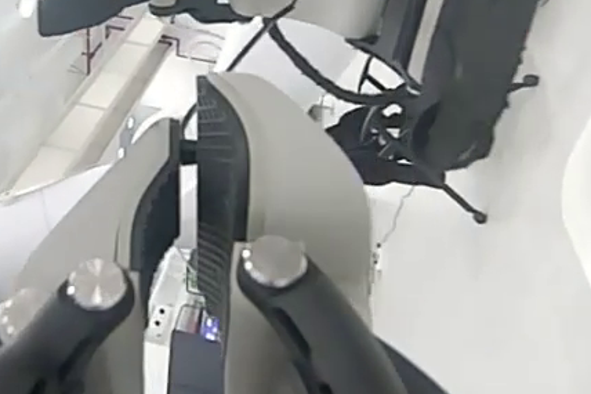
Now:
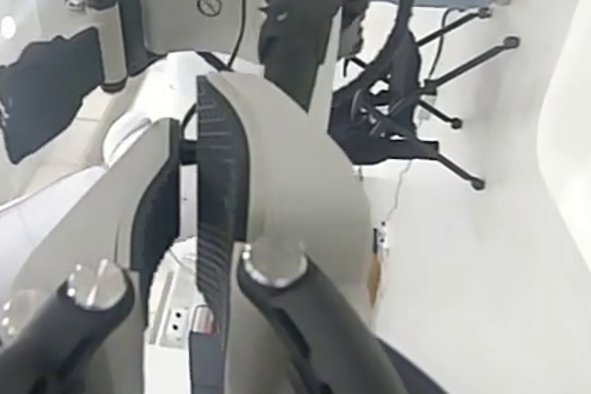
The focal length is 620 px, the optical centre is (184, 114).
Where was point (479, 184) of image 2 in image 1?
[482, 218]
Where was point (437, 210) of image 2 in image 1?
[435, 239]
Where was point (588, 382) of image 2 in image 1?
out of view
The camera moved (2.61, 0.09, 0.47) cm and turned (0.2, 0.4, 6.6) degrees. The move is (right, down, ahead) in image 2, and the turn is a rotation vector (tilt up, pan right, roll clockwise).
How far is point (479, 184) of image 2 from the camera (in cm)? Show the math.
In image 1: (482, 218)
Lens distortion: small
With the camera's turn undone = (482, 218) rotated by (-0.2, -0.4, -6.6) degrees = (487, 185)
Parallax in x = 487 - 479 = 8 px, too small to triangulate
Depth ≈ 274.1 cm
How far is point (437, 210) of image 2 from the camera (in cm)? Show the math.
In image 1: (435, 239)
Lens distortion: small
With the camera's turn undone = (435, 239) rotated by (-0.2, -0.4, -6.6) degrees = (443, 212)
Parallax in x = 443 - 437 = 6 px, too small to triangulate
Depth ≈ 346.2 cm
